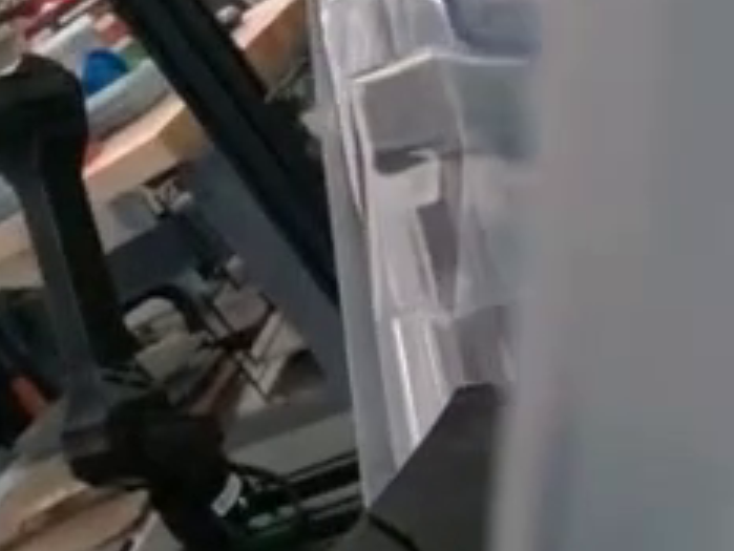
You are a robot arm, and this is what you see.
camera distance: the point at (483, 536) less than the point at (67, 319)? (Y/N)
Y

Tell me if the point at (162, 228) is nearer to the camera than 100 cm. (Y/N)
N

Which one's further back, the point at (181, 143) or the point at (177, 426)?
point at (181, 143)

